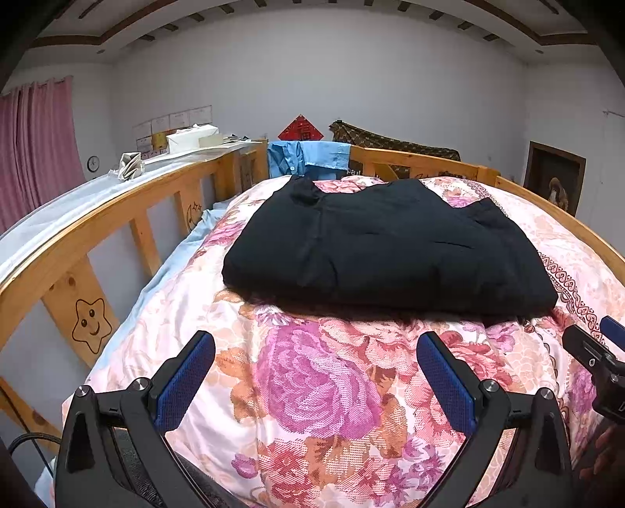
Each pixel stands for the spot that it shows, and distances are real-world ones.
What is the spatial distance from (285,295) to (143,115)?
3.147 meters

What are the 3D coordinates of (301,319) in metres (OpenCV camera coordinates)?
(-0.017, 0.062, 0.269)

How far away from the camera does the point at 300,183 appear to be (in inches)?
15.43

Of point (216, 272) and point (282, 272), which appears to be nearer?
point (282, 272)

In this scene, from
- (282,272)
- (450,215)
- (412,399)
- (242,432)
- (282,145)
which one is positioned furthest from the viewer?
(282,145)

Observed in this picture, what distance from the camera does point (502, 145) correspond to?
1902mm

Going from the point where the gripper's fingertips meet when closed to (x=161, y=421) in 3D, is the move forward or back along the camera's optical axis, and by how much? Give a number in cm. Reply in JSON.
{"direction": "back", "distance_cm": 7.7}

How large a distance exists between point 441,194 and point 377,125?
1824 mm

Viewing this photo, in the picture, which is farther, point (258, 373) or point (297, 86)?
point (297, 86)

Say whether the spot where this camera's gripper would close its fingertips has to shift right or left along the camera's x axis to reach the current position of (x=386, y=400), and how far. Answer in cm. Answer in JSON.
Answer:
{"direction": "right", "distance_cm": 6.4}

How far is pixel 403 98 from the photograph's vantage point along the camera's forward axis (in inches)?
72.04

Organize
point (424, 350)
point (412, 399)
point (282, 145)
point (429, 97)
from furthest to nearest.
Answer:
point (429, 97) > point (282, 145) > point (412, 399) > point (424, 350)

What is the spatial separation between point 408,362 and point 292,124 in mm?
2354

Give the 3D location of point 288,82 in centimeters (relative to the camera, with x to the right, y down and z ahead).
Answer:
(-26.5, -177.6, 180.4)

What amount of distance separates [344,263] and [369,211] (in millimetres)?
92

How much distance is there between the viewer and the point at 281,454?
13.6cm

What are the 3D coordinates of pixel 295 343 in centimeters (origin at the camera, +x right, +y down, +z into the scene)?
(-2.0, 7.9, 23.1)

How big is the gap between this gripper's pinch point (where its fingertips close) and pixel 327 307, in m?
0.162

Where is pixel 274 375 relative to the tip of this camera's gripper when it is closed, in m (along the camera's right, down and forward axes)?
(-0.037, 0.063, 0.062)

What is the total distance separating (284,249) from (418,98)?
2.514 metres

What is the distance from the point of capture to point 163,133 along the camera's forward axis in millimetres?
2001

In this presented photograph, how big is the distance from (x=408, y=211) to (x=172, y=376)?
315 millimetres

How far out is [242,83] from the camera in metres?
1.793

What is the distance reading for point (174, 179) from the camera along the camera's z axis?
496 mm

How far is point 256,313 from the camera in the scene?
0.265 m

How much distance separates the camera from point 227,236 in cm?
42.9

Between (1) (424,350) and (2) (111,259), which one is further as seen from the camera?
(2) (111,259)
